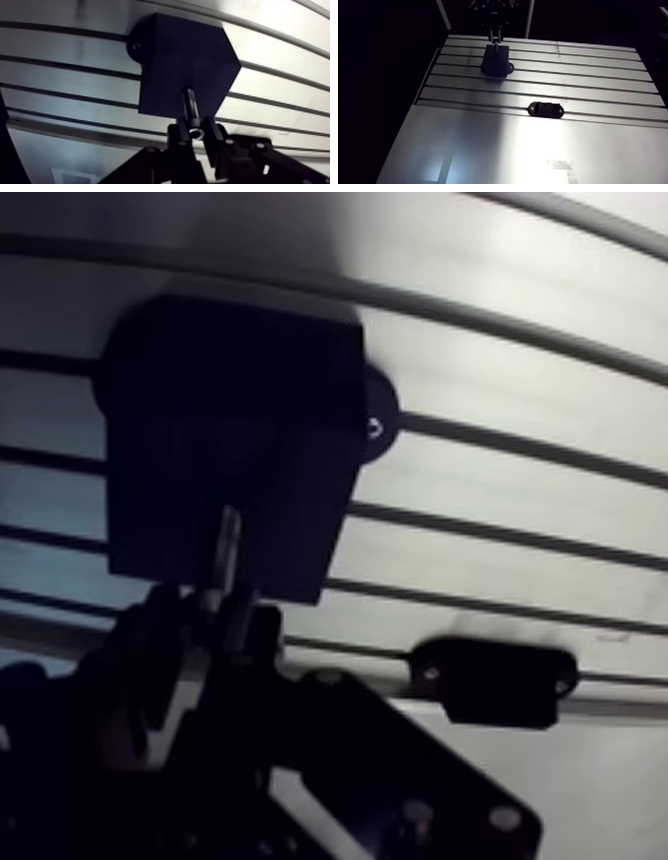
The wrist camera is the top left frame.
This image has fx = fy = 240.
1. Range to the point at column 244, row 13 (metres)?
0.231
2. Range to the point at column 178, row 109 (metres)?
0.223
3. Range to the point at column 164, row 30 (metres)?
0.206
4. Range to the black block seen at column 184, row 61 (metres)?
0.189
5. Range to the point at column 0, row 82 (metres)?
0.279
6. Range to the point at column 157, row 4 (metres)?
0.225
